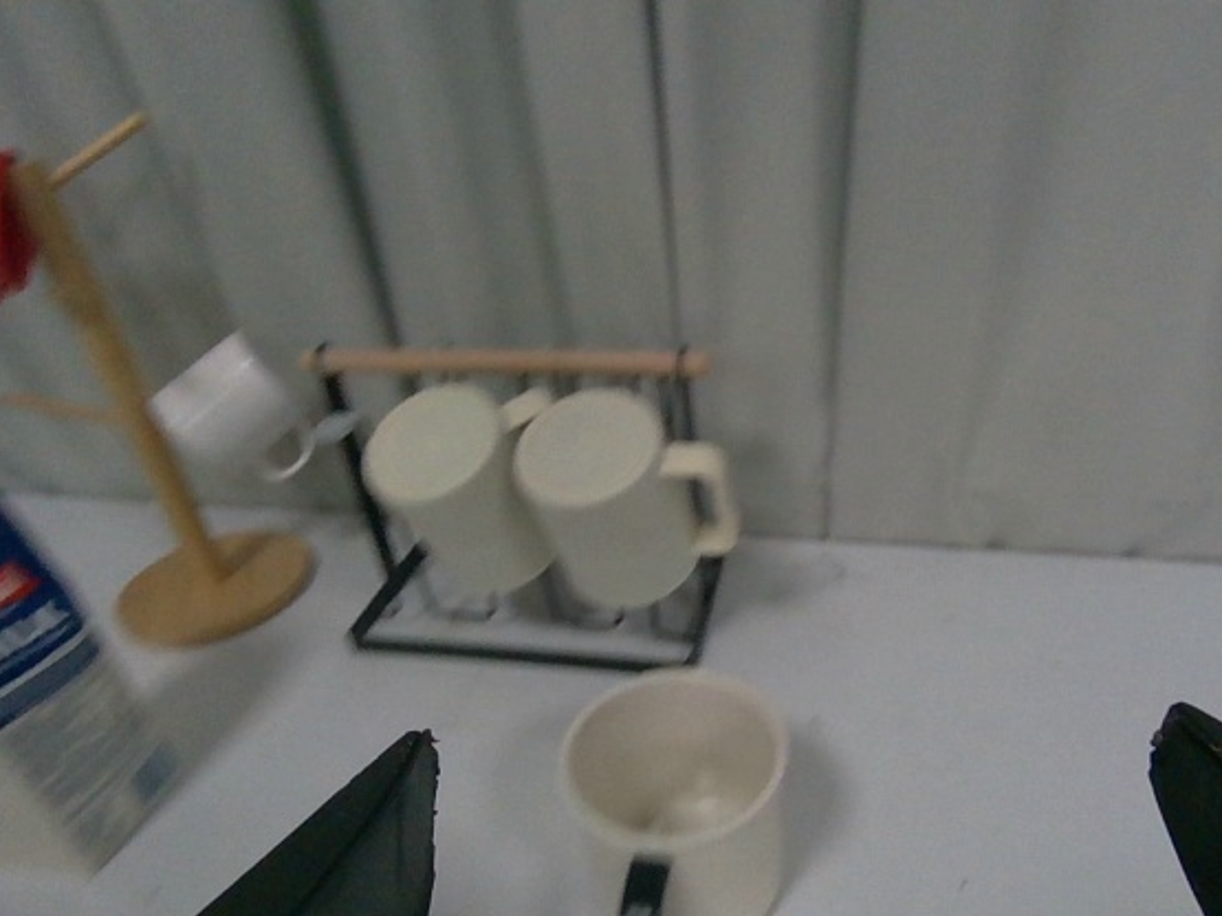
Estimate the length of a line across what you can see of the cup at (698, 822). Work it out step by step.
Actual size: about 7.8 cm
Edge pixels: (587, 858), (778, 797)
Size in pixels = sqrt((778 - 587)^2 + (858 - 797)^2) = 201 px
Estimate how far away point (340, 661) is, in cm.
55.5
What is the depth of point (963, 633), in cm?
53.2
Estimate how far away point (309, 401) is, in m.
0.61
